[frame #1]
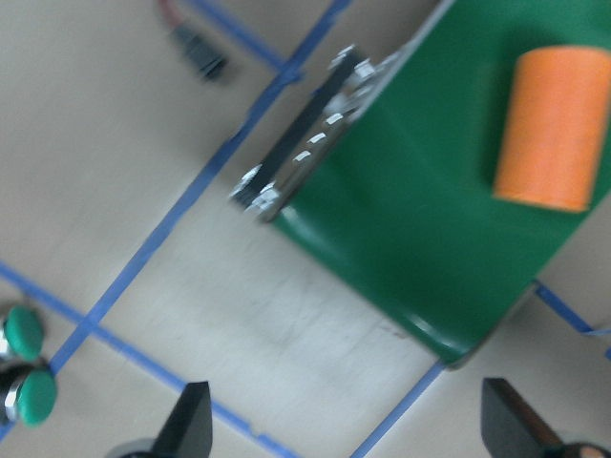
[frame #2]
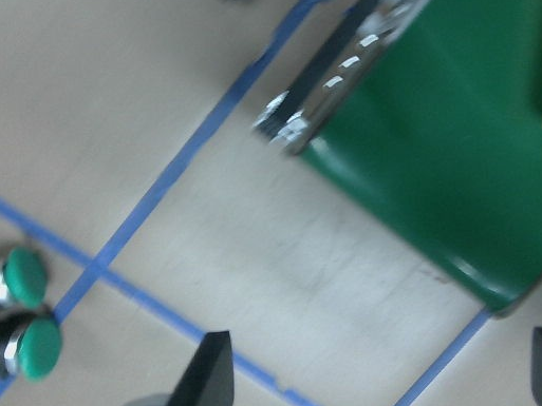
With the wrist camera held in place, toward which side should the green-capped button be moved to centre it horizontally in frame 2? right
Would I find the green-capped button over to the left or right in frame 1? left
